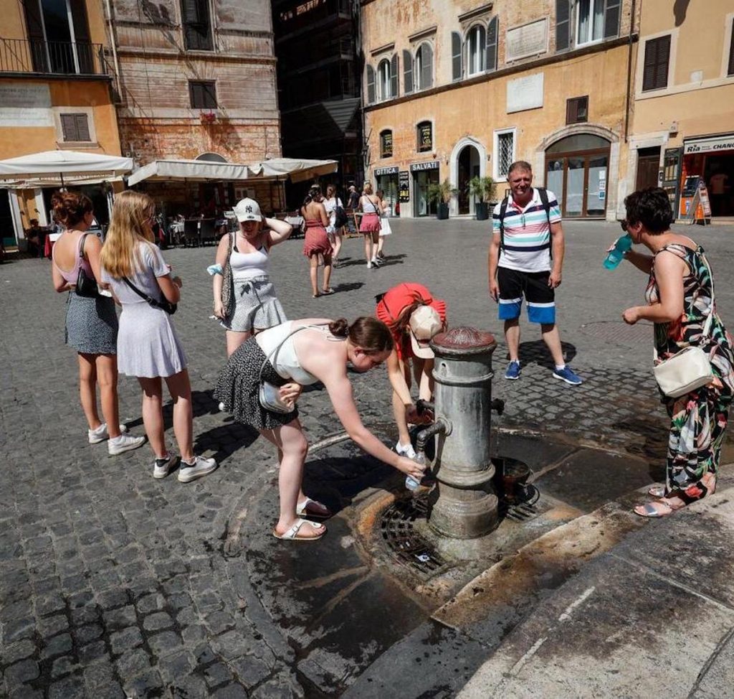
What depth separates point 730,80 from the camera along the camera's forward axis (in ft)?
62.0

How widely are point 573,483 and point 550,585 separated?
1087 millimetres

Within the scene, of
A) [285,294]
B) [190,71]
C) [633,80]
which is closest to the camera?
[285,294]

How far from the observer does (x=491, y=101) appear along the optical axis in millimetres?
26875

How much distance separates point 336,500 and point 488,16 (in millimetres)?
27711

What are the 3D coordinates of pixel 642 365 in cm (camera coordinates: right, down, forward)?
(263, 15, 583)

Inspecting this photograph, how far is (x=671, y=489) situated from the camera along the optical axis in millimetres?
3262

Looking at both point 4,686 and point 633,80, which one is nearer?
point 4,686

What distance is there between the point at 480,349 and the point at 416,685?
1.46m

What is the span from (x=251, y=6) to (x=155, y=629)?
29797 millimetres

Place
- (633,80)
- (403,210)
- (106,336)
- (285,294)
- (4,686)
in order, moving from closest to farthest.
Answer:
(4,686)
(106,336)
(285,294)
(633,80)
(403,210)

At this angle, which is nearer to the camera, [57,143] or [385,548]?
[385,548]

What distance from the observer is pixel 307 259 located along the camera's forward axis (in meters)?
14.6

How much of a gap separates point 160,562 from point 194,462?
0.96 meters

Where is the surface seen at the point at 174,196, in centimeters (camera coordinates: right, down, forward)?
(-809, -640, 2566)

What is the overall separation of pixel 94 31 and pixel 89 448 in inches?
975

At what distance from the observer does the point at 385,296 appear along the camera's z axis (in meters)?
3.90

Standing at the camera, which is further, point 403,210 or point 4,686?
point 403,210

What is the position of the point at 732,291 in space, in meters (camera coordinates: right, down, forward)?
(5.12, -0.81, 8.55)

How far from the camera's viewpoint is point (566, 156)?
80.6 feet

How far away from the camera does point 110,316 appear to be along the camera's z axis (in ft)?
14.2

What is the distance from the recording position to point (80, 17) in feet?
76.3

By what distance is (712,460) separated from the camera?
3150 mm
